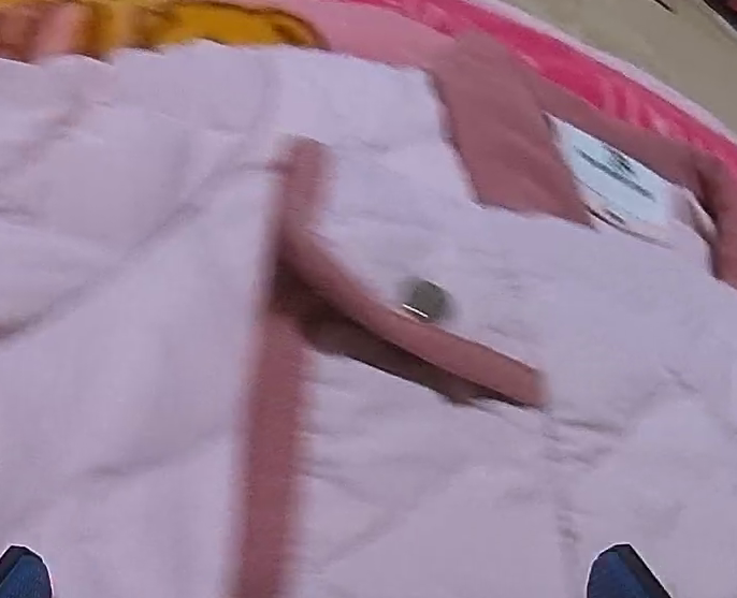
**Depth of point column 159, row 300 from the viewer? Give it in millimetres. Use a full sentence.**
Along the camera's viewing axis, point column 159, row 300 is 175mm out.

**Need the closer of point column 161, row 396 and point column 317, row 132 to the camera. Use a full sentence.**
Of point column 317, row 132 and point column 161, row 396, the one nearer the lens is point column 161, row 396.

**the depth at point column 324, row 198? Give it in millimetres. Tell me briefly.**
The camera is separated from point column 324, row 198 by 189mm.

